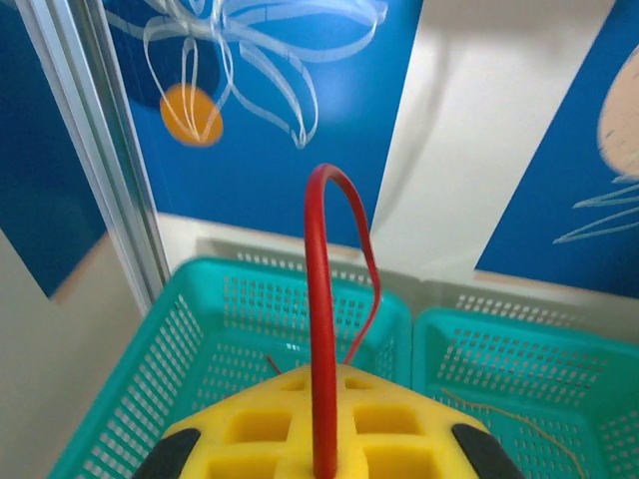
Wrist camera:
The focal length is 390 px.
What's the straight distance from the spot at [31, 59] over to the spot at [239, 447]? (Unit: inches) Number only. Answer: 14.3
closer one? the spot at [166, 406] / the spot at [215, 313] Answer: spot at [166, 406]
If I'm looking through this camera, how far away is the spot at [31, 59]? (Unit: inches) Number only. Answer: 11.9
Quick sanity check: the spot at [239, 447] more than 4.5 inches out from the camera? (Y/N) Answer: N.
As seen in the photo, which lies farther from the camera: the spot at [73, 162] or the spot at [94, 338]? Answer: spot at [94, 338]
